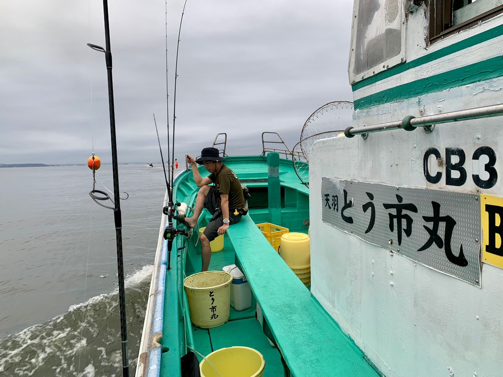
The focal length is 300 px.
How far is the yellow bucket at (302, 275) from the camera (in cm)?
439.5
